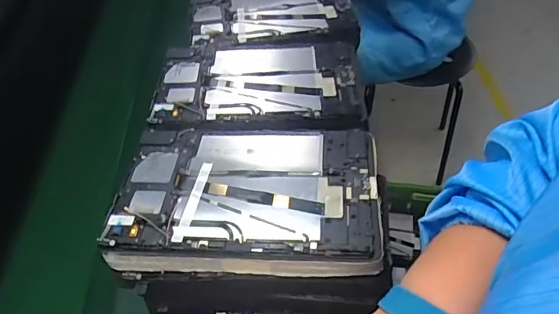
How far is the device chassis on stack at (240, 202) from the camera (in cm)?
43.7
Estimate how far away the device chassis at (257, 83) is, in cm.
57.0
